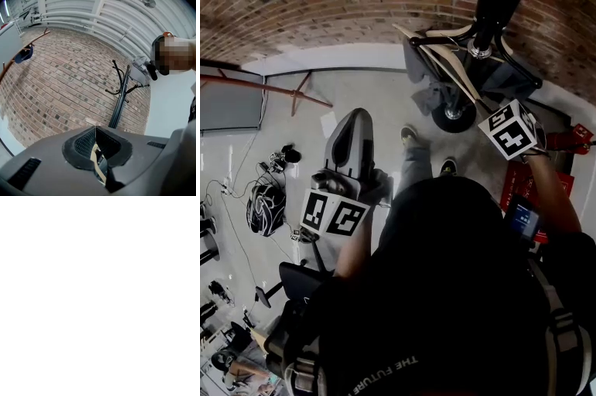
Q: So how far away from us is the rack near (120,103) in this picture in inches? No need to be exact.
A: About 15 in
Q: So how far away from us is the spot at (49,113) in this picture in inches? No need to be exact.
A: About 18 in
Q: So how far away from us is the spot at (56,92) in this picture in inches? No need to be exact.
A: About 20 in
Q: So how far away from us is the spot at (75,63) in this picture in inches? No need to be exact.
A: About 25 in
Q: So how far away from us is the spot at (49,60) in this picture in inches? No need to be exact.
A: About 21 in
